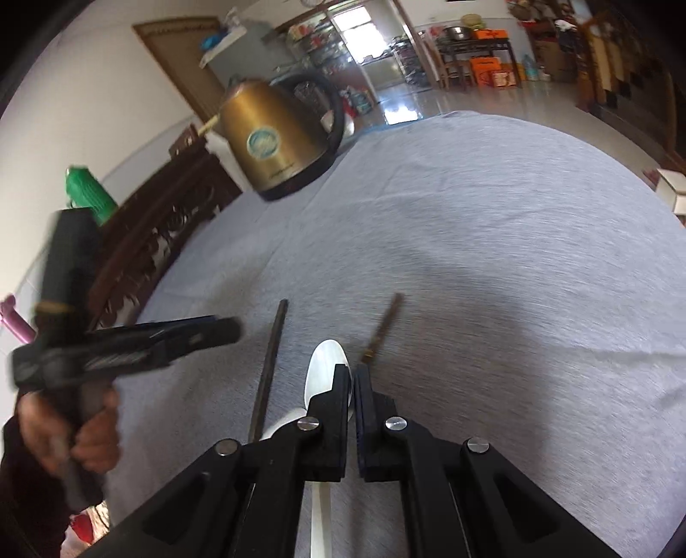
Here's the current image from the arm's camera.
> What distance is the point at (x=404, y=92) from the camera at?
119.7 inches
> Which has more distance from the camera: the point at (x=337, y=522) or the point at (x=194, y=156)?
the point at (x=194, y=156)
> Q: distance between the point at (x=522, y=435) and the point at (x=194, y=156)?
36.2 inches
> Guess how far the point at (x=241, y=93) is from the lens.
11.4 inches
> Is the point at (x=327, y=328) at less than 4 inches from the camera? Yes or no?
no
> quick check: the point at (x=522, y=435) or the point at (x=194, y=154) closer to cam?
the point at (x=522, y=435)
> How far is the point at (x=337, y=522) located from the point at (x=241, y=93)?
20.0 inches
> Tell me how far it is between the point at (x=404, y=92) and the point at (x=327, y=328).
173.7 inches
